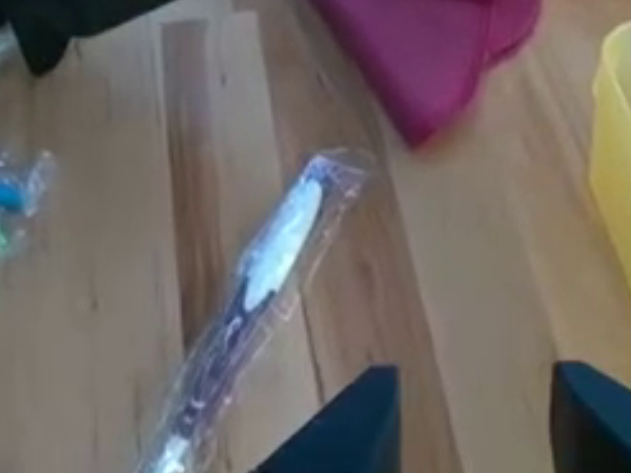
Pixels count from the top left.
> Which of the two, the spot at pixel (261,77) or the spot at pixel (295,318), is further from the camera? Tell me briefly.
The spot at pixel (261,77), it's more distant.
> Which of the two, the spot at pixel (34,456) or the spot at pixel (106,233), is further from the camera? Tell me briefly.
The spot at pixel (106,233), it's more distant.
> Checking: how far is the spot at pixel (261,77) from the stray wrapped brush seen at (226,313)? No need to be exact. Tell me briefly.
It comes to 12 centimetres.
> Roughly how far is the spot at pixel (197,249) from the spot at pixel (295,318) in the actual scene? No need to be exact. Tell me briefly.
It's about 5 centimetres.
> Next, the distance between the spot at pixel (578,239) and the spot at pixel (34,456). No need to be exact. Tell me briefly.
My estimate is 21 centimetres.
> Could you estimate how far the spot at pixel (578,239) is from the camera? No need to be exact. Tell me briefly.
31 centimetres.
